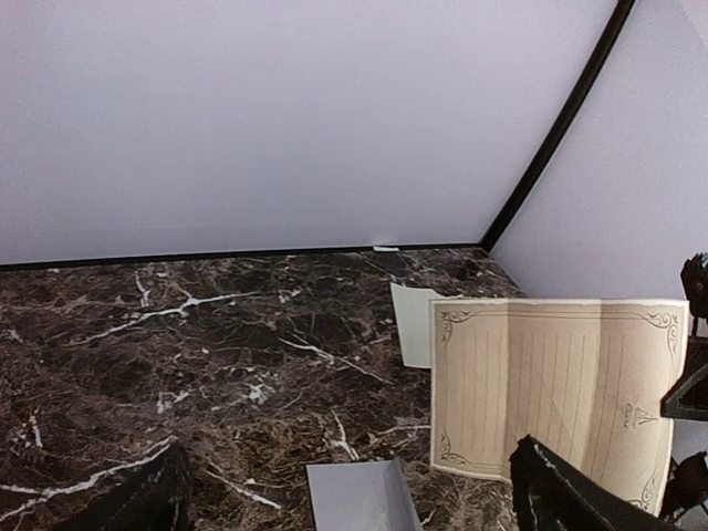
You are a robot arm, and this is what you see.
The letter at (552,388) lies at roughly 24.9 centimetres from the camera.
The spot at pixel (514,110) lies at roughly 71.7 centimetres from the camera.
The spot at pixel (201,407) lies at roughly 38.9 centimetres from the camera.
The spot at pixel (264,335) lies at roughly 50.2 centimetres from the camera.
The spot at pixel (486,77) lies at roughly 61.9 centimetres from the camera.
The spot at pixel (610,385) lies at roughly 22.7 centimetres from the camera.
